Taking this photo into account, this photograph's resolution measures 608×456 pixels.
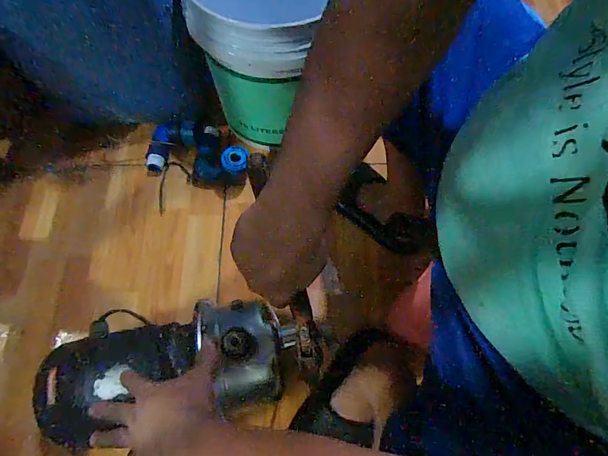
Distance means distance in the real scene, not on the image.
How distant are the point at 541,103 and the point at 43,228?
0.82m

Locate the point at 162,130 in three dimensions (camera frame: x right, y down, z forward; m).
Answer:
(-0.289, -0.199, 0.772)

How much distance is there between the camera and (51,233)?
734 millimetres

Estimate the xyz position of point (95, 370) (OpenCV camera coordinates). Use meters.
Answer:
(-0.260, 0.178, 0.472)

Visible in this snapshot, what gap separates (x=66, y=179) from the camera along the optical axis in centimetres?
76.7

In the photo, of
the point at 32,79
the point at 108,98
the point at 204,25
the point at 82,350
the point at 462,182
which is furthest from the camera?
the point at 108,98

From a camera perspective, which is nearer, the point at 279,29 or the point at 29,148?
the point at 279,29

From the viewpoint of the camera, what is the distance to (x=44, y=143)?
0.73 m

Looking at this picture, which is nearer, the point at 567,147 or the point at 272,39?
the point at 567,147

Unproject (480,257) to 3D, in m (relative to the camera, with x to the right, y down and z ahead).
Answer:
(0.131, 0.022, 0.281)

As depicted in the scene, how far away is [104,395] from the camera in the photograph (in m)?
0.45

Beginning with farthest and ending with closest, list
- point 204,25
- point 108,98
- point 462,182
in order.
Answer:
point 108,98
point 204,25
point 462,182

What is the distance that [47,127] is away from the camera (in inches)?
28.52

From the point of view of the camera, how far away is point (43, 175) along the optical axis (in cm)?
74.8

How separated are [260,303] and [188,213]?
0.29 metres

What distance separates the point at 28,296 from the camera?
67.0cm

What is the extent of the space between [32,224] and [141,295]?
0.26m

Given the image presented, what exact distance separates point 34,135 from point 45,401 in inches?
19.41

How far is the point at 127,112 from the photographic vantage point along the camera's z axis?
30.17 inches

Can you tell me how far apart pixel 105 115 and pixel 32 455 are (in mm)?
610

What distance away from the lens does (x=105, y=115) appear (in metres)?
0.76

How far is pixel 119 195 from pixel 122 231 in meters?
0.08

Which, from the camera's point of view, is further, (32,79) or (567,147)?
(32,79)
